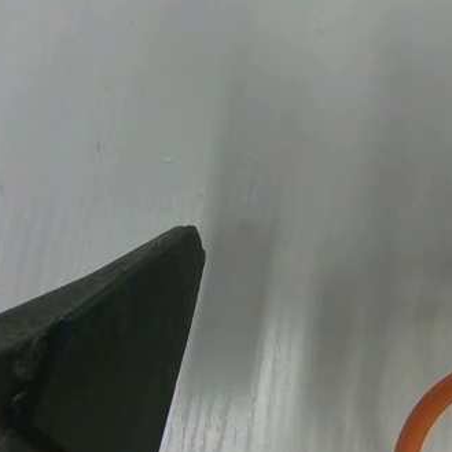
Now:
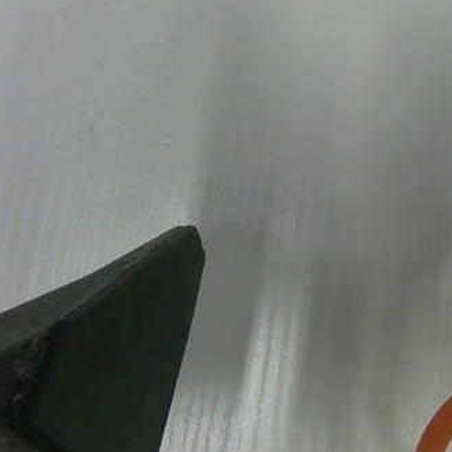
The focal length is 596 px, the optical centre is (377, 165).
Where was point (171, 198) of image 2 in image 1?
[172, 211]
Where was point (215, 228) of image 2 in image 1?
[215, 236]
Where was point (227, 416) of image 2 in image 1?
[223, 414]
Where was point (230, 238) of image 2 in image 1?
[227, 246]
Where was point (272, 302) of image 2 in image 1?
[266, 306]
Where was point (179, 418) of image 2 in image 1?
[178, 416]
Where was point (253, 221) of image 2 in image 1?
[248, 231]
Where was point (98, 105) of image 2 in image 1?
[105, 124]
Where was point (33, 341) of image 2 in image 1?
on the gripper
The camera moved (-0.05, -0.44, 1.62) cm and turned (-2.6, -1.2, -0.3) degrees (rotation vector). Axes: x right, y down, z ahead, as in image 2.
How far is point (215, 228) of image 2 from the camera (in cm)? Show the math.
In image 1: (215, 236)
Lens distortion: small
Corrected for the turn = (215, 236) rotated by (2.6, 1.2, 0.3) degrees = (229, 208)
Shift in y = 208 - 228 = -20 px
Pixels from centre = 208 - 165 = 43 px
Depth = (focal length × move down - pixels from centre × move ahead) / shift = (596 × (-0.44) - 43 × 1.62) / (-20) = (-262.24 - 69.66) / (-20) = -331.9 / (-20) = 16.6 cm
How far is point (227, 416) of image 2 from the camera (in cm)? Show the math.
In image 1: (223, 414)
Lens distortion: small
Corrected for the turn = (223, 414) rotated by (2.6, 1.2, 0.3) degrees = (238, 381)
Shift in y = 381 - 416 = -35 px
Pixels from centre = 381 - 165 = 216 px
Depth = (focal length × move down - pixels from centre × move ahead) / shift = (596 × (-0.44) - 216 × 1.62) / (-35) = (-262.24 - 349.92) / (-35) = -612.16 / (-35) = 17.5 cm
